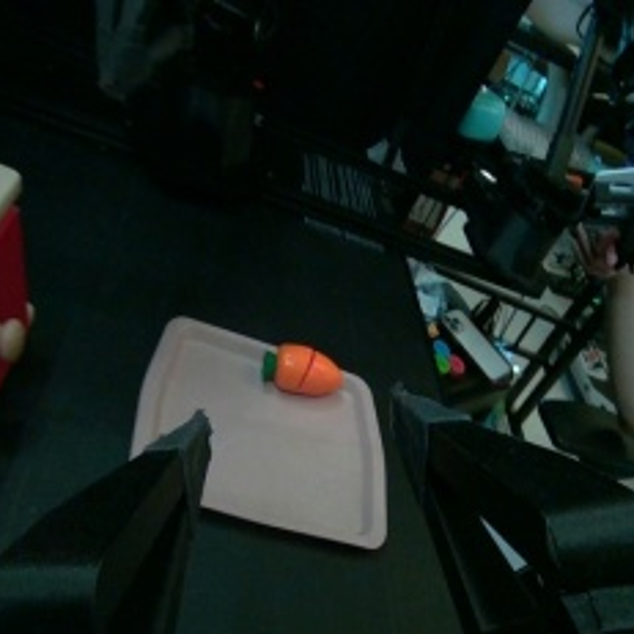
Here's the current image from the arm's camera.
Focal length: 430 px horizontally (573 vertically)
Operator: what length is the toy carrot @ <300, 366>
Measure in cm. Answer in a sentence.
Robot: The object referred to as the toy carrot @ <300, 366> is roughly 7.9 centimetres long.
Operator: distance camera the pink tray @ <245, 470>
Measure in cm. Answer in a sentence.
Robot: The estimated depth of the pink tray @ <245, 470> from the camera is 38.4 centimetres.
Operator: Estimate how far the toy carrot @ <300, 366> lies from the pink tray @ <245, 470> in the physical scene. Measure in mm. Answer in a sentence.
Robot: The actual distance between the pink tray @ <245, 470> and the toy carrot @ <300, 366> is close to 100 millimetres.
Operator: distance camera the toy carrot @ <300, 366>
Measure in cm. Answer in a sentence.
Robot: The camera sees the toy carrot @ <300, 366> at a depth of 43.7 centimetres.
